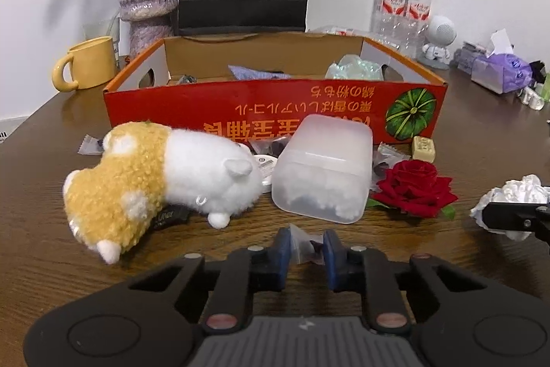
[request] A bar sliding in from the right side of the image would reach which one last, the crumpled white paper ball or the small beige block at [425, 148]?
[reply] the small beige block
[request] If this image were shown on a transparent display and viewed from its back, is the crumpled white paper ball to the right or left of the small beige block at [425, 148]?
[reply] left
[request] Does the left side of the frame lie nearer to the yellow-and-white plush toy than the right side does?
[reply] yes
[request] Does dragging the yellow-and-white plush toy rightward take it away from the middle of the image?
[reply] no
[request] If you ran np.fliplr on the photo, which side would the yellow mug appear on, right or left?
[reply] right
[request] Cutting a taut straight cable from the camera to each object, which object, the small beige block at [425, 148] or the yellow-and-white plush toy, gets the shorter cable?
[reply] the yellow-and-white plush toy
